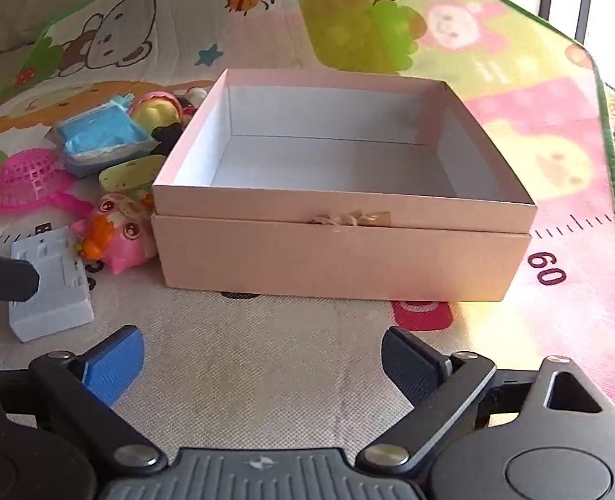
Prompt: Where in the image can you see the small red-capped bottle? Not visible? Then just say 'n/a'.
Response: n/a

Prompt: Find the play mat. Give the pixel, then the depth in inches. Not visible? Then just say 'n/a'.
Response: [313, 358], 8.0 inches

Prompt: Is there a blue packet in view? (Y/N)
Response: Y

